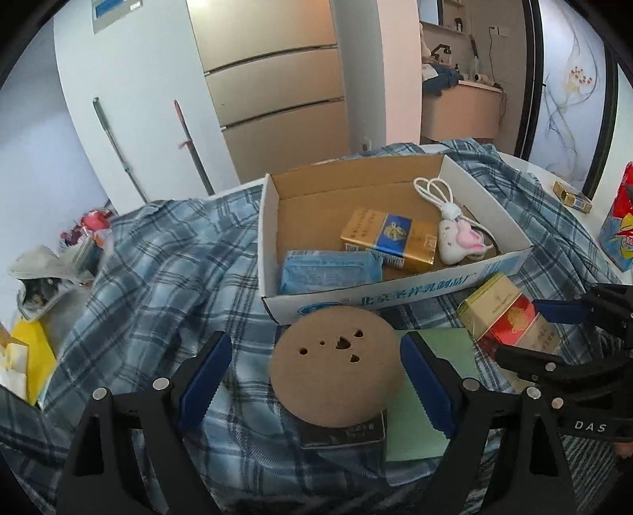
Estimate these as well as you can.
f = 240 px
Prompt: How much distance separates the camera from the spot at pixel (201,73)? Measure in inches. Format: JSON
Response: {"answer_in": 34.9}

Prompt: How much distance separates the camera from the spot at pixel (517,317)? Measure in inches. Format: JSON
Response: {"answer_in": 5.2}

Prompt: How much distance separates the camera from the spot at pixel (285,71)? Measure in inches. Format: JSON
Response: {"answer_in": 26.9}

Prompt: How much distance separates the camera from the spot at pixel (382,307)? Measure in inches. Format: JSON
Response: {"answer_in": 7.0}

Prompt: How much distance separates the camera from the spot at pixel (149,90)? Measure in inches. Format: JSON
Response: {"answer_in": 32.2}

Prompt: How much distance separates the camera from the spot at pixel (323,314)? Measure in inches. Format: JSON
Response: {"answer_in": 6.1}

